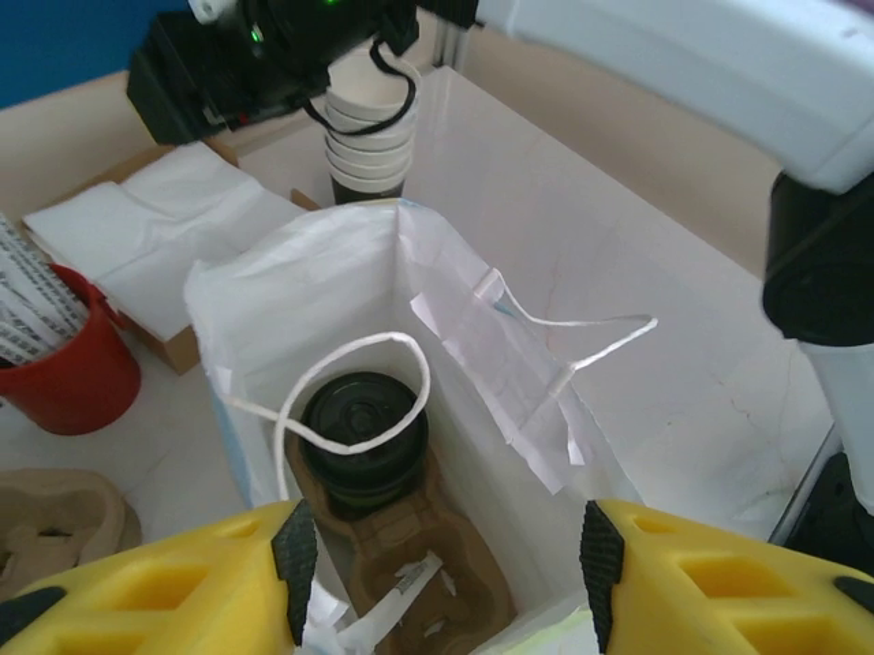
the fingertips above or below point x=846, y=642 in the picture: above
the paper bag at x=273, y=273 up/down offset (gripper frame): 1.1 in down
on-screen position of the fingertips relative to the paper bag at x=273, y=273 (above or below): below
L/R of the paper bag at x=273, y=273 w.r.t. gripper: left
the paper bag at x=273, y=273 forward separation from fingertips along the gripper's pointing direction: 7.9 in
